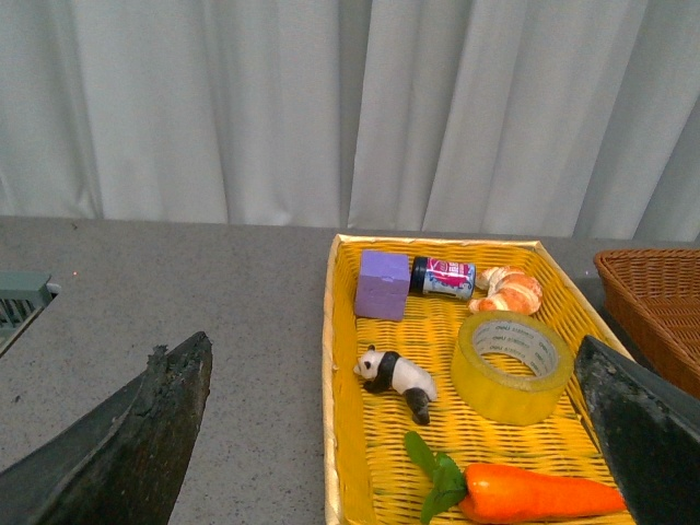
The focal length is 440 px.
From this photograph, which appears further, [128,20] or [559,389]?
[128,20]

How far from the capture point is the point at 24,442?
1.228 feet

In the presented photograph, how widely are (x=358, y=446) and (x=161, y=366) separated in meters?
0.30

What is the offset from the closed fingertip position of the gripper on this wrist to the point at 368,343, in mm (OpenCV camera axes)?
(11, 66, 391)

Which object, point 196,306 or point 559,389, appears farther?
point 196,306

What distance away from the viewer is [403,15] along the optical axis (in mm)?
550

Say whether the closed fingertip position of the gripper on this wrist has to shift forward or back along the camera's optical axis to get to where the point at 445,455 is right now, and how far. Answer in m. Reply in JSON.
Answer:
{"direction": "forward", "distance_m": 0.226}

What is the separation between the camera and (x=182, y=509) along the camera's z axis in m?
0.34

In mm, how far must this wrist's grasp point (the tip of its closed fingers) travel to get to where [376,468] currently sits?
299

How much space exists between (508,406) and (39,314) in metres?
0.53

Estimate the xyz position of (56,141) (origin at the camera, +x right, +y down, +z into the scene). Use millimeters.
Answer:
(-441, -192, 650)

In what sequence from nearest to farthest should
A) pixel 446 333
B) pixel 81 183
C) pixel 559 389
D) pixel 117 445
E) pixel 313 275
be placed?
pixel 117 445 → pixel 559 389 → pixel 446 333 → pixel 313 275 → pixel 81 183

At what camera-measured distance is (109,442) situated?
0.214ft

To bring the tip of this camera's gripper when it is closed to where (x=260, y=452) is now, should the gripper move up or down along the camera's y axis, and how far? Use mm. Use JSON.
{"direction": "down", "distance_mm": 142}

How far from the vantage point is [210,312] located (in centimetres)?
53.3

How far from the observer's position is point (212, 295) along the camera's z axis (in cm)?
56.0

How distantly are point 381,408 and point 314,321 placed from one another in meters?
0.15

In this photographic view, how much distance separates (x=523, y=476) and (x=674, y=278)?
1.447 feet

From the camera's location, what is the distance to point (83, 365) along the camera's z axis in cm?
45.0

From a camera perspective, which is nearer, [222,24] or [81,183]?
[222,24]

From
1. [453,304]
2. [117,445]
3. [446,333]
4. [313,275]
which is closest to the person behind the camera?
[117,445]

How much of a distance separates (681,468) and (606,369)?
21 mm

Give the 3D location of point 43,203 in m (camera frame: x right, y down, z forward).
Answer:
(-0.493, -0.105, 0.696)

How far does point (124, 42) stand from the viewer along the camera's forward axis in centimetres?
57.1

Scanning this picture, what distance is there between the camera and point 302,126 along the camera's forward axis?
634 mm

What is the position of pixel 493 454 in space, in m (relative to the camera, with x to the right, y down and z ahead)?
(0.129, 0.165, 0.387)

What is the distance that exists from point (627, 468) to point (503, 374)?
13.17 inches
